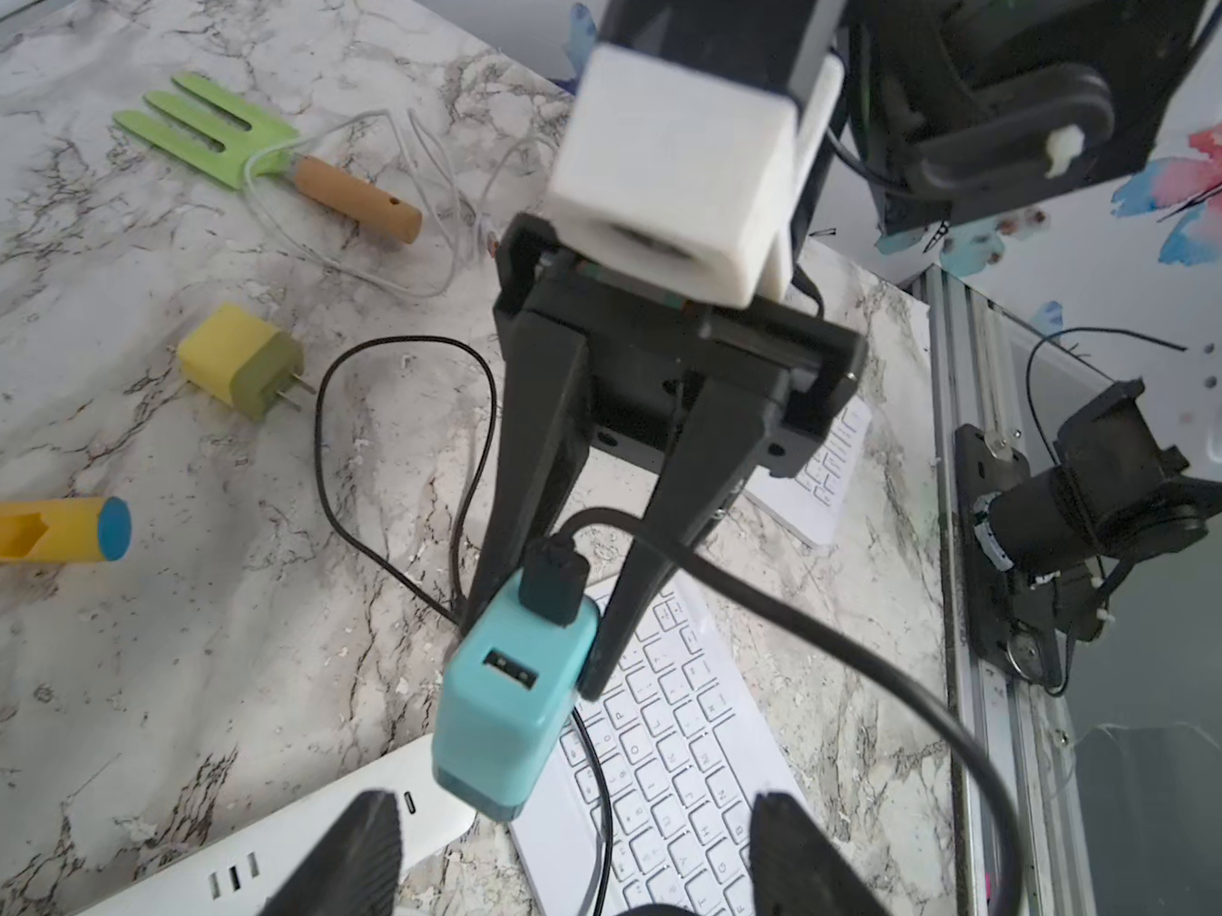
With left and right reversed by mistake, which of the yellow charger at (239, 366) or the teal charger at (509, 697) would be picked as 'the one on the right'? the yellow charger
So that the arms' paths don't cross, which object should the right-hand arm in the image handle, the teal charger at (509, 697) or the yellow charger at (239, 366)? the teal charger
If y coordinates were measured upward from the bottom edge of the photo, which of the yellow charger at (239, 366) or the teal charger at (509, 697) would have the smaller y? the teal charger
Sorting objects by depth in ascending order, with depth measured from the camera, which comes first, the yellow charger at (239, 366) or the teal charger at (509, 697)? the teal charger
